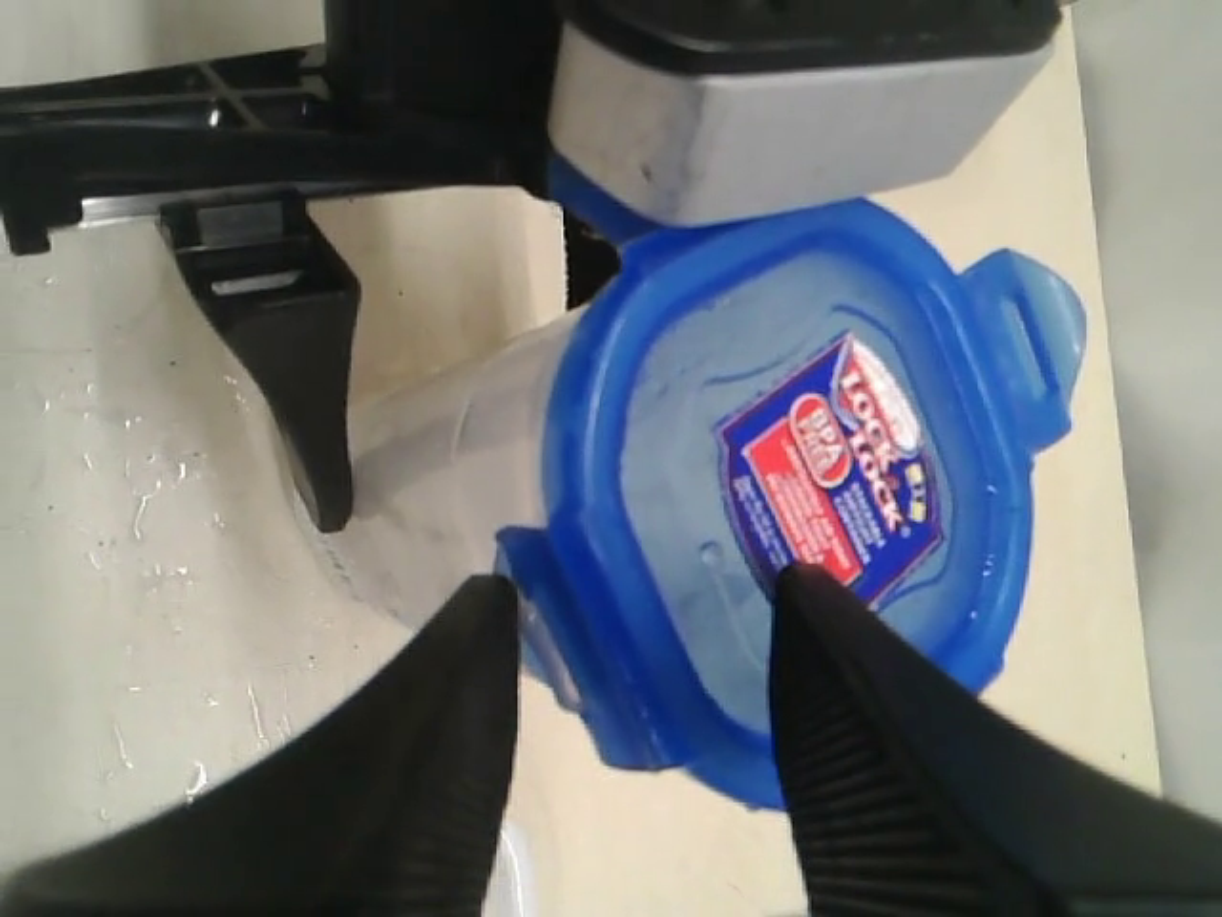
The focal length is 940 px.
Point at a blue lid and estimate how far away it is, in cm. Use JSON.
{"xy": [787, 390], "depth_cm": 12.6}
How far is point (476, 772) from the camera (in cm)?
9.4
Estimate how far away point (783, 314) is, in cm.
12.6
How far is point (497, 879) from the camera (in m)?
0.256
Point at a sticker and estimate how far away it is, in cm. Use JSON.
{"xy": [825, 469], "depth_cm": 12.9}
